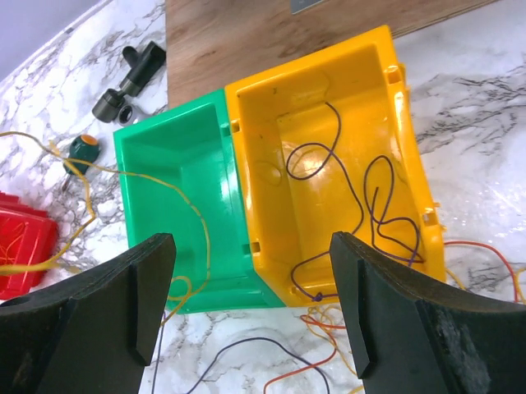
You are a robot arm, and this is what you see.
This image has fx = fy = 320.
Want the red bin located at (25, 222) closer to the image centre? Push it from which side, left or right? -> left
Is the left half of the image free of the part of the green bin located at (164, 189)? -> no
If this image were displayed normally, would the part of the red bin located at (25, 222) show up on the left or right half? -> left
